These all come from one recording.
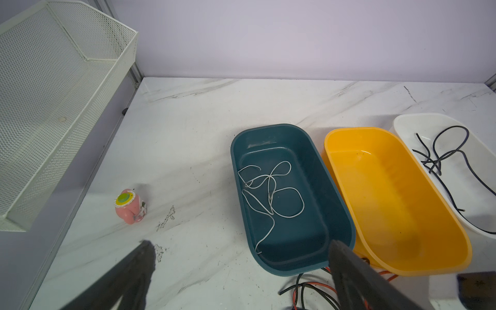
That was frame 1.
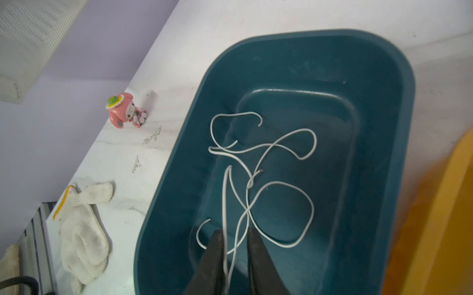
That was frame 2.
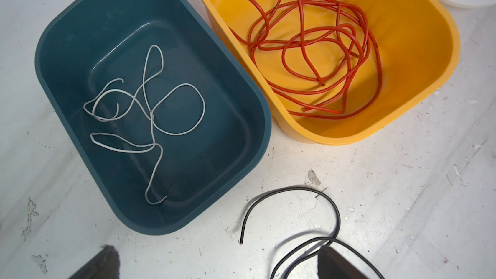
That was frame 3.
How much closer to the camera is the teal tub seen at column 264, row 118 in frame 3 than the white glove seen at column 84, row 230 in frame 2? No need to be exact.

10 cm

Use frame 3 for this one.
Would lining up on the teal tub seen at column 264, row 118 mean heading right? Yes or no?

Yes

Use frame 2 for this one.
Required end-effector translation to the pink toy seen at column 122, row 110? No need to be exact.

Left by 18 cm, up by 1 cm and forward by 21 cm

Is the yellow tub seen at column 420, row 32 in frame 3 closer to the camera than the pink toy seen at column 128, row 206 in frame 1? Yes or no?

Yes

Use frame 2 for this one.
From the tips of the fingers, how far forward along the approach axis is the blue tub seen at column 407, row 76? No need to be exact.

Approximately 4 cm

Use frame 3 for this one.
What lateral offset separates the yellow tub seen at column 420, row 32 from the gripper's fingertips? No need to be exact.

Right by 19 cm

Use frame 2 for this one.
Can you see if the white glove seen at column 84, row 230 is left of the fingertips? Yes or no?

Yes

